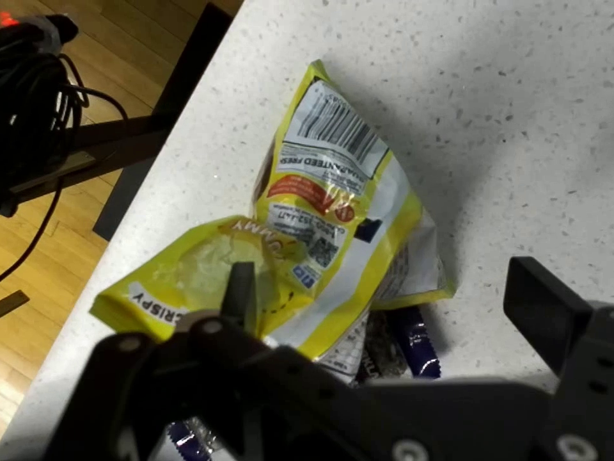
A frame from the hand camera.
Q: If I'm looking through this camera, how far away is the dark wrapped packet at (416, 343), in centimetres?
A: 23.6
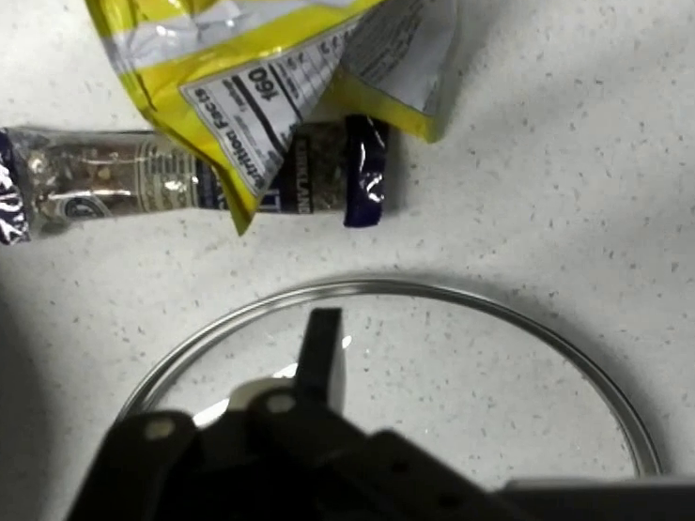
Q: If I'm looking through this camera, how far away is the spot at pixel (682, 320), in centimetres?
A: 30.1
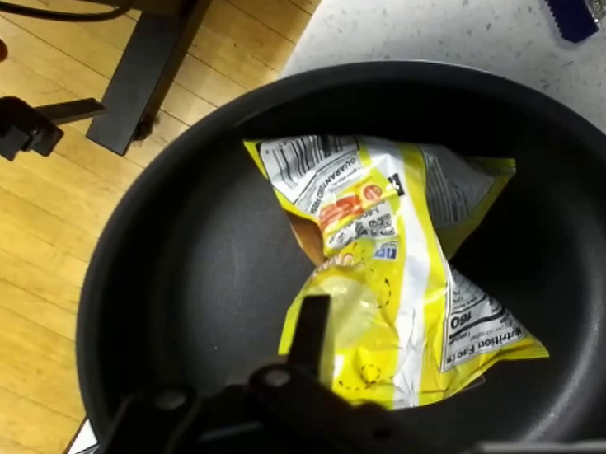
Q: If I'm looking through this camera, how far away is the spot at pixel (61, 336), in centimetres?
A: 133.0
